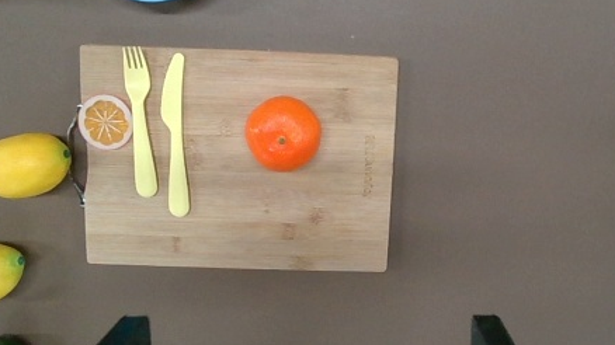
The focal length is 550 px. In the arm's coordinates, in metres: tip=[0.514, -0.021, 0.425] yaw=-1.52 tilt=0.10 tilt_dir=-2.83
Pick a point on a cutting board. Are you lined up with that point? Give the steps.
Cutting board: at (312, 218)
Spot straight below the gripper: (327, 109)
Offset right in the image ≈ -0.019 m
Offset up in the image ≈ -0.119 m
Image right, in the arm's axes = (cos(yaw), sin(yaw)) = (cos(-1.52), sin(-1.52)) = (0.051, -0.999)
Image up, in the arm's axes = (-sin(yaw), cos(yaw)) = (0.999, 0.051)
Move = offset right × image right + offset up × image up = -0.019 × (0.051, -0.999) + (-0.119) × (0.999, 0.051) = (-0.120, 0.013) m
Target = tip + move = (0.514, -0.021) + (-0.120, 0.013) = (0.394, -0.008) m
Length of the move = √((-0.120)² + 0.013²) = 0.121 m
Lined up (within 0.02 m)? 0.121 ≥ 0.02, so no
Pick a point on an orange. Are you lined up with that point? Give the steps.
Orange: at (281, 126)
Spot straight below the gripper: (327, 109)
Offset right in the image ≈ -0.043 m
Offset up in the image ≈ -0.008 m
Image right, in the arm's axes = (cos(yaw), sin(yaw)) = (cos(-1.52), sin(-1.52)) = (0.051, -0.999)
Image up, in the arm's axes = (-sin(yaw), cos(yaw)) = (0.999, 0.051)
Move = offset right × image right + offset up × image up = -0.043 × (0.051, -0.999) + (-0.008) × (0.999, 0.051) = (-0.010, 0.043) m
Target = tip + move = (0.514, -0.021) + (-0.010, 0.043) = (0.504, 0.022) m
Length of the move = √((-0.010)² + 0.043²) = 0.044 m
Lined up (within 0.02 m)? 0.044 ≥ 0.02, so no
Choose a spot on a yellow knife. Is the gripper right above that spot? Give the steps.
Yellow knife: at (172, 91)
Spot straight below the gripper: (327, 109)
Offset right in the image ≈ -0.160 m
Offset up in the image ≈ 0.022 m
Image right, in the arm's axes = (cos(yaw), sin(yaw)) = (cos(-1.52), sin(-1.52)) = (0.051, -0.999)
Image up, in the arm's axes = (-sin(yaw), cos(yaw)) = (0.999, 0.051)
Move = offset right × image right + offset up × image up = -0.160 × (0.051, -0.999) + 0.022 × (0.999, 0.051) = (0.014, 0.161) m
Target = tip + move = (0.514, -0.021) + (0.014, 0.161) = (0.528, 0.140) m
Length of the move = √(0.014² + 0.161²) = 0.162 m
Lined up (within 0.02 m)? 0.162 ≥ 0.02, so no
